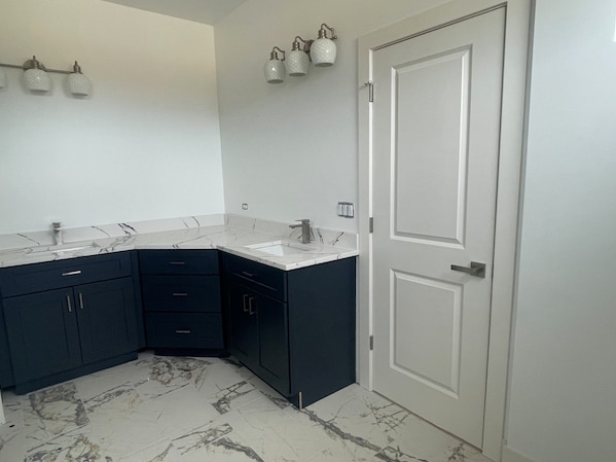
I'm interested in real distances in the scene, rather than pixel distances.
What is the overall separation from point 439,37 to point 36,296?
9.09ft

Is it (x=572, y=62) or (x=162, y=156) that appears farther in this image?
(x=162, y=156)

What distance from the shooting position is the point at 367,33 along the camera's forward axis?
2.06m

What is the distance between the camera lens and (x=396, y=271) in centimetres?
213

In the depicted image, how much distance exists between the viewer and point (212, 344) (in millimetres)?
2829

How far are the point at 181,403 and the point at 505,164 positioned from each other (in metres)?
2.19

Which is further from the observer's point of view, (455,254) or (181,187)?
(181,187)

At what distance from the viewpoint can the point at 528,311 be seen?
5.09 feet

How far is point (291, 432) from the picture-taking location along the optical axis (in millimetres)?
2009

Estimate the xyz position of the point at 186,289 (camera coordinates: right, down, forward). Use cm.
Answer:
(-91, 44, 281)

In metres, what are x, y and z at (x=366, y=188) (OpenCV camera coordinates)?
(0.34, -0.24, 2.19)

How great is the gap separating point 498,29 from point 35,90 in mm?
2924

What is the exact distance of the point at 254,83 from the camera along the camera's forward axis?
303cm

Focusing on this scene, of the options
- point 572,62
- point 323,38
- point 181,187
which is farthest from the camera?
point 181,187

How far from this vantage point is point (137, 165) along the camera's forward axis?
3214 mm

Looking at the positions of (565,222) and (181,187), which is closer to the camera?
(565,222)

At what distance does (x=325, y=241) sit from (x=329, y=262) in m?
0.32

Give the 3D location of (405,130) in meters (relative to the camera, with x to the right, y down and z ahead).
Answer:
(0.51, -0.52, 1.97)

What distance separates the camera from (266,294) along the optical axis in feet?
7.35

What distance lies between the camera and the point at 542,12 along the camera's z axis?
1.39 meters

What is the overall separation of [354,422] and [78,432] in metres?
1.50

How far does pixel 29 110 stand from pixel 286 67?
1.89 m

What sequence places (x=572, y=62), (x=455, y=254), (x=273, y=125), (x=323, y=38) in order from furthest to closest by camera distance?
(x=273, y=125) > (x=323, y=38) > (x=455, y=254) > (x=572, y=62)
